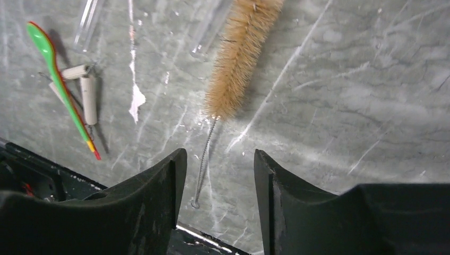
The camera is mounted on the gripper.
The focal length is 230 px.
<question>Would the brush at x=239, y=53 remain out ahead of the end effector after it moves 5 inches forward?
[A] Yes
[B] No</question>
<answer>[B] No</answer>
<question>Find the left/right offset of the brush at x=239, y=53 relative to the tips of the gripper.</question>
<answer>0.5 inches to the right</answer>
